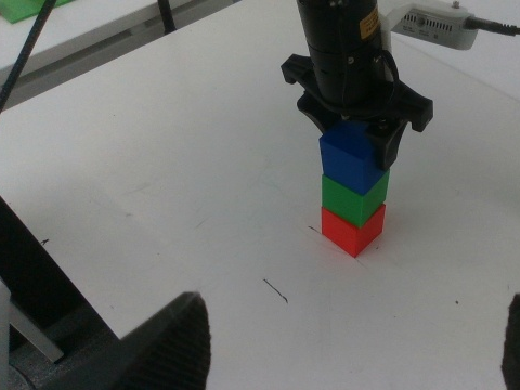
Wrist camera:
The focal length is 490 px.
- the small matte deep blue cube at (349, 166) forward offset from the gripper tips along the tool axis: 32.3 centimeters.
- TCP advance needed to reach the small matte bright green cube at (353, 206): 35.3 centimeters.
